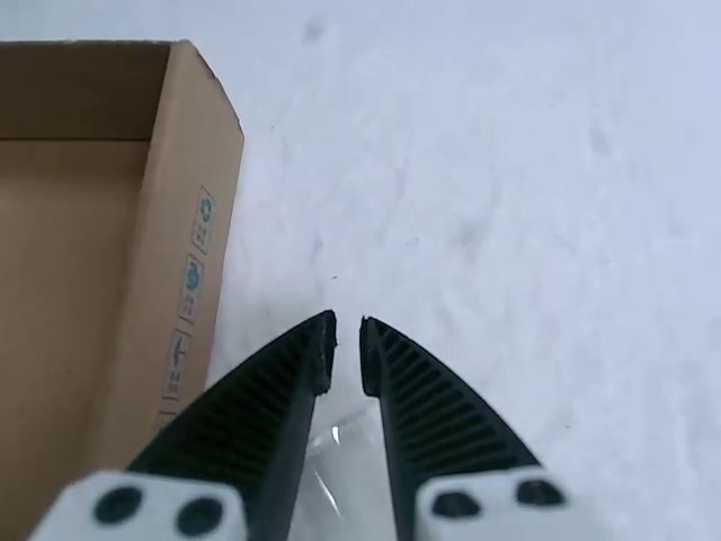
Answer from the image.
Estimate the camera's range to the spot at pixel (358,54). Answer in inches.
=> 8.7 inches.
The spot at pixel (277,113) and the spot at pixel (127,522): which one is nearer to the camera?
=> The spot at pixel (127,522).
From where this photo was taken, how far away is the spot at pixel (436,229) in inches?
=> 7.4 inches.
